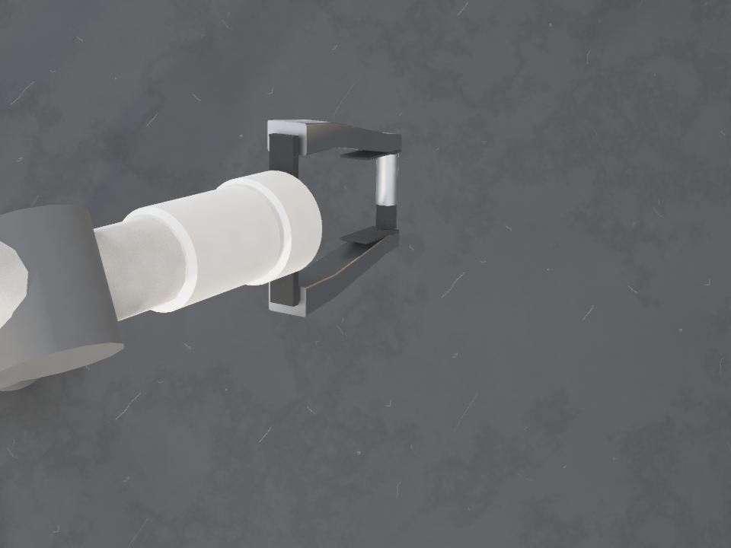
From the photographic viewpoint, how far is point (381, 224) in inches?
28.67

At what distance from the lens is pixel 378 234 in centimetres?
71.7

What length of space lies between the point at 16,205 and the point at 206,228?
1.253 feet

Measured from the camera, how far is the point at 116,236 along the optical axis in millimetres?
502

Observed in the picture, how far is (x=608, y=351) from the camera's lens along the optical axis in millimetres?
849

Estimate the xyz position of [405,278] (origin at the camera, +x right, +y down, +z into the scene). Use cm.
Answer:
(3.1, 0.4, 85.7)

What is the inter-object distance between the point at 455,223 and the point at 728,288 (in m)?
0.21

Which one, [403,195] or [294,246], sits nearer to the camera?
[294,246]

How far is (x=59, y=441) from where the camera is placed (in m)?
0.83

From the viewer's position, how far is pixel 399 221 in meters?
0.86

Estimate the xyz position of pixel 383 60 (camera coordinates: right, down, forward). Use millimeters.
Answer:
(14, -170, 887)

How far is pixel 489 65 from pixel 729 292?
258mm

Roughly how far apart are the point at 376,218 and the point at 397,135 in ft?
0.19

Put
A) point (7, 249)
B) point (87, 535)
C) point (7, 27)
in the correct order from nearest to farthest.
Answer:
point (7, 249), point (87, 535), point (7, 27)

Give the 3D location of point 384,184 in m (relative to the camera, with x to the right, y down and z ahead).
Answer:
(0.013, -0.058, 0.721)

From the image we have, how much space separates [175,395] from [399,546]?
0.662 feet

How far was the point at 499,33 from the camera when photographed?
0.89 metres

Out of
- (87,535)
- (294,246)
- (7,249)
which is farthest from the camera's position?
(87,535)

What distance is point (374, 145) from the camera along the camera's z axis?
0.69 meters

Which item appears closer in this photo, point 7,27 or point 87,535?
point 87,535

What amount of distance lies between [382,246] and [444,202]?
0.17 m

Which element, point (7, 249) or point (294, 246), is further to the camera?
point (294, 246)

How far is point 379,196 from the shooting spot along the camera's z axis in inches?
28.54
